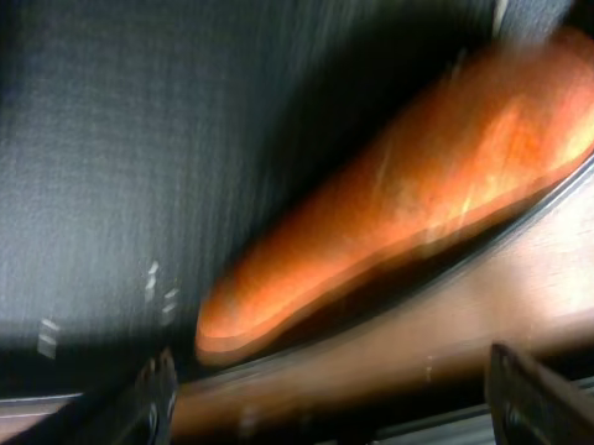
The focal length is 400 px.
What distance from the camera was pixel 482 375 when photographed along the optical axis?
7.76 inches

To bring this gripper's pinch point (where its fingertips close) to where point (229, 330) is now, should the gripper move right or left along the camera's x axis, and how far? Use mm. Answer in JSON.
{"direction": "left", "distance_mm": 31}

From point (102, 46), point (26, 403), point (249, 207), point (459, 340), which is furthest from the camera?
point (459, 340)

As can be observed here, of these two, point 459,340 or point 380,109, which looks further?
point 459,340

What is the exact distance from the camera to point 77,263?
0.436ft

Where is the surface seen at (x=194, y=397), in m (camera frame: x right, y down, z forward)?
(-0.046, 0.080, 0.189)

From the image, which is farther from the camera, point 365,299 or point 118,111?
point 365,299

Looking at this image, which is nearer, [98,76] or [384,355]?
[98,76]

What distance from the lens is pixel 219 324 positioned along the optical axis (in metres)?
0.142

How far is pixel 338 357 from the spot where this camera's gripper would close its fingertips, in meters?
0.086

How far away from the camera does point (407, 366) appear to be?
185mm

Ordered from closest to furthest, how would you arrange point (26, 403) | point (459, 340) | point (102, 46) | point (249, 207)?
1. point (102, 46)
2. point (249, 207)
3. point (26, 403)
4. point (459, 340)

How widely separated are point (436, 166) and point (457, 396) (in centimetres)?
16.6

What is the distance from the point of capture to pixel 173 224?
12.5 centimetres

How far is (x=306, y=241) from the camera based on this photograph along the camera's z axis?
11.7 cm

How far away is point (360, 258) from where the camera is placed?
0.364 ft

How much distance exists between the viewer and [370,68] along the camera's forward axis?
97 mm

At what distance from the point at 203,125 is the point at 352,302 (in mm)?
75

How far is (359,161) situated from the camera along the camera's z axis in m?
0.107

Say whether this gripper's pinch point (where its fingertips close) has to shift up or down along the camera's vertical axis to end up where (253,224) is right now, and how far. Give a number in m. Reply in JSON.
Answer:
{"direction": "up", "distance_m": 0.033}

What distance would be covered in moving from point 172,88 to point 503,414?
10.6 cm

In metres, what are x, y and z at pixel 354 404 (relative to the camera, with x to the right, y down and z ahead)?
(0.030, 0.094, 0.203)

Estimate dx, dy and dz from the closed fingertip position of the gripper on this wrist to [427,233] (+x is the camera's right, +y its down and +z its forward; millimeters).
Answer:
(25, -31, 5)

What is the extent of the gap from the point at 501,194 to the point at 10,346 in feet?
0.562

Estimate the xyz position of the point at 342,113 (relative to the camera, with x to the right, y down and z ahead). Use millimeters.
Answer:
(12, -29, 104)

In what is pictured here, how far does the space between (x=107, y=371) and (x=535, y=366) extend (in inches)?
5.77
